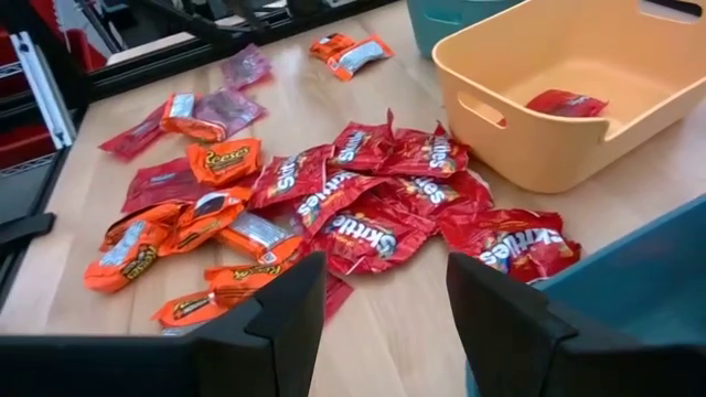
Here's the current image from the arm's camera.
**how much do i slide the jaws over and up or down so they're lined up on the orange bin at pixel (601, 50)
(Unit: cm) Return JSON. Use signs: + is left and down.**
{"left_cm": -22.6, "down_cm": -7.1}

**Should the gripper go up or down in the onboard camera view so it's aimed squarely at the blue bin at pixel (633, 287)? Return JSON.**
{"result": "down"}

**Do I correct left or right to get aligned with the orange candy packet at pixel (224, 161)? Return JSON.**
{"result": "left"}

